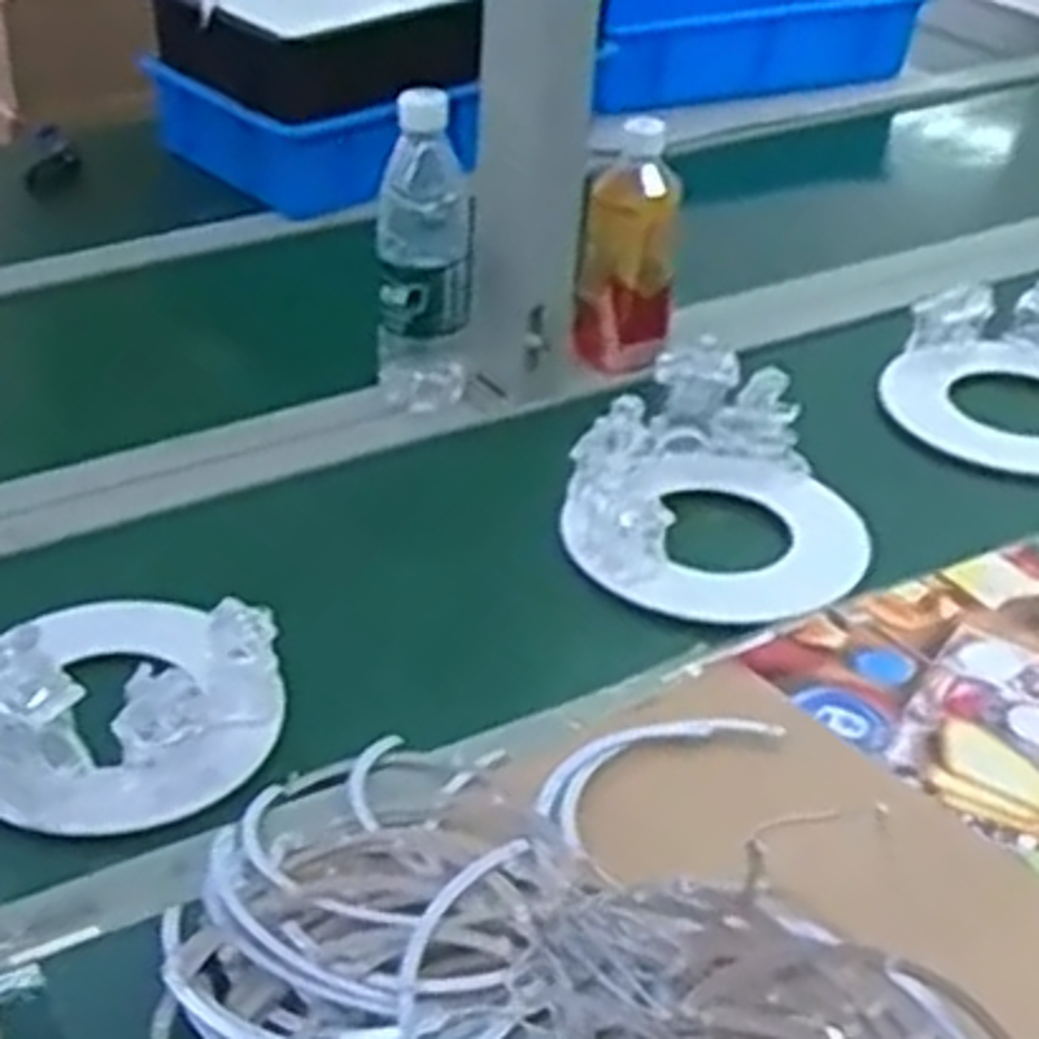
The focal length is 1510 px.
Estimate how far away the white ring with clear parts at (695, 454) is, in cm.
99.5
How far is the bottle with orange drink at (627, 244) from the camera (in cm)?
114.0
